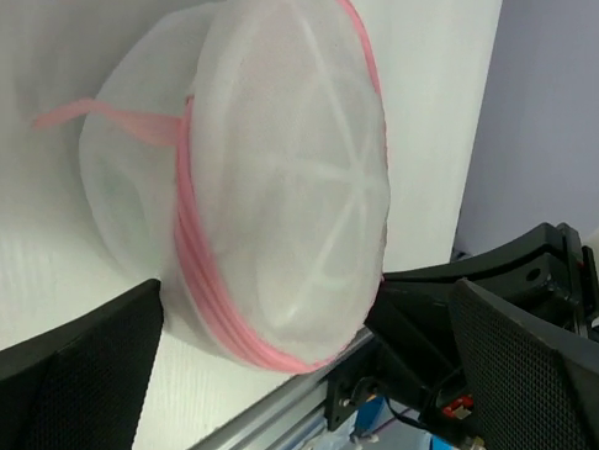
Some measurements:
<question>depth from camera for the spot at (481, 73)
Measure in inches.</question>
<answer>That's 22.6in.</answer>
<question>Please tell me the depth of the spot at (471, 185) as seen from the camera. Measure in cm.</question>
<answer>I'd estimate 74.8cm.</answer>
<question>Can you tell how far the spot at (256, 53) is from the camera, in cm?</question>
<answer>About 13.8cm from the camera.</answer>
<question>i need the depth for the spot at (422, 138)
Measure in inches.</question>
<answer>It's roughly 19.0in from the lens.</answer>
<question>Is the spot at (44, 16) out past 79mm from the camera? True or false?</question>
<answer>True</answer>
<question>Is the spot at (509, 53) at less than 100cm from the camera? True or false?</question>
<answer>True</answer>
